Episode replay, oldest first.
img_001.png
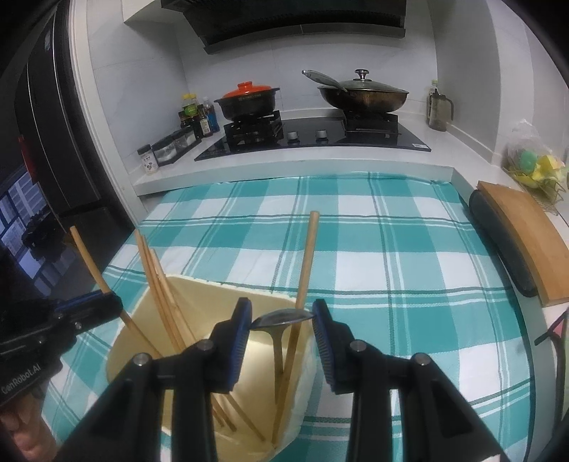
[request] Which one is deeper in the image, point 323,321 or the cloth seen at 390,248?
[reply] the cloth seen at 390,248
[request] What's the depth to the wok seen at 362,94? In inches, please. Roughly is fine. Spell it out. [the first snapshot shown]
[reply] nineteen inches
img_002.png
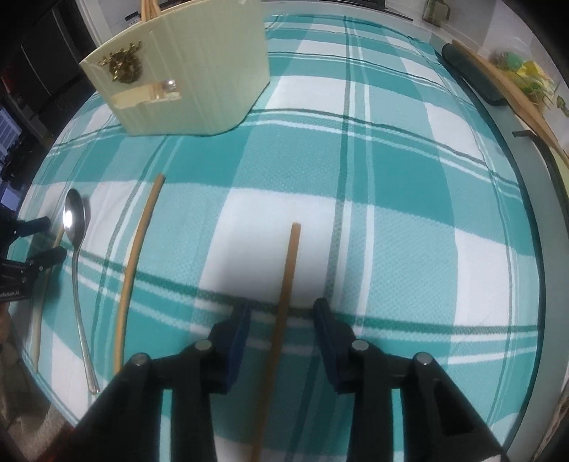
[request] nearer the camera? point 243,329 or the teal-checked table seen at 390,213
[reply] point 243,329
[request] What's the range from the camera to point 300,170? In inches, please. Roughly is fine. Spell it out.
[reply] six inches
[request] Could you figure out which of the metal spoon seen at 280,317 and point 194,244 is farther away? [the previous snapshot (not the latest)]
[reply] point 194,244
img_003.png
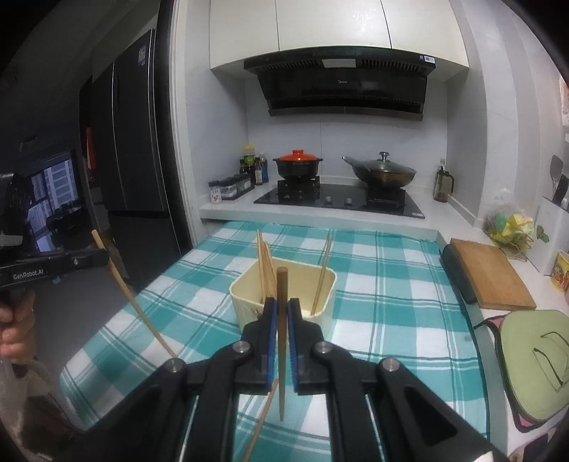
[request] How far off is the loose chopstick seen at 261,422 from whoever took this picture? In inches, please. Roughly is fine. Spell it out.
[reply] ten inches
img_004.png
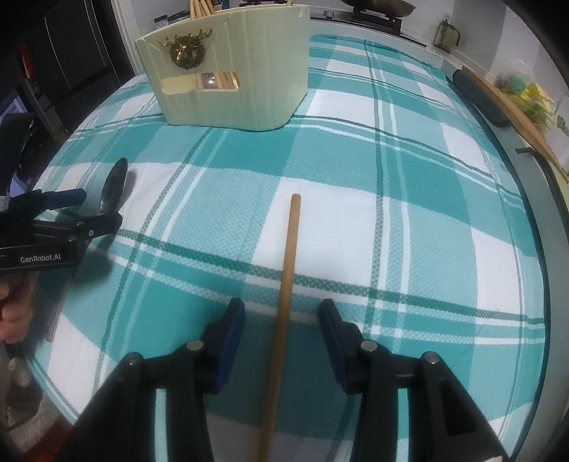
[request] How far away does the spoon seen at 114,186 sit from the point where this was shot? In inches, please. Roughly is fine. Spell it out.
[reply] six inches
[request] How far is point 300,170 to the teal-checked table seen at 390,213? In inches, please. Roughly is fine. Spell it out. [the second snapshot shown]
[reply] three inches
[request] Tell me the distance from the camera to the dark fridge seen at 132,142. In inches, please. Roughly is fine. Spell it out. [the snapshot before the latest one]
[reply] thirty-five inches
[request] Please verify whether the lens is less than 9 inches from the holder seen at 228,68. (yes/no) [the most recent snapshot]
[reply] yes
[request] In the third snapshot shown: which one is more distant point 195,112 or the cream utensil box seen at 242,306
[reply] point 195,112
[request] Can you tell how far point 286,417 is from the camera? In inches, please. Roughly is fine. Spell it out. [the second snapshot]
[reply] four inches
